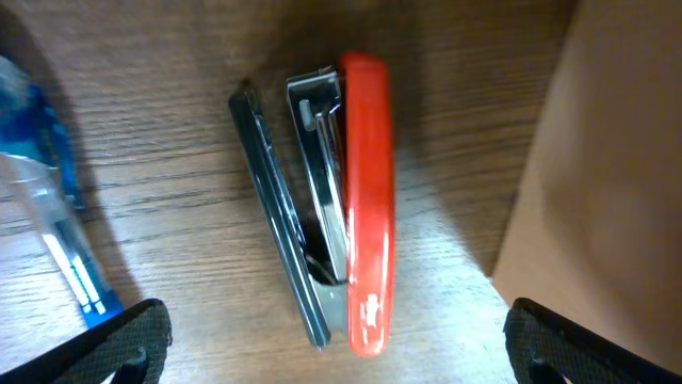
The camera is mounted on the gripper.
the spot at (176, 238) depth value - 12.0 cm
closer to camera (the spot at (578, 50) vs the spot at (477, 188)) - the spot at (578, 50)
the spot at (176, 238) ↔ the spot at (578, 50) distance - 14.2 cm
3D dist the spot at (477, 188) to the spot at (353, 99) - 6.7 cm
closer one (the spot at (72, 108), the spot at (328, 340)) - the spot at (72, 108)
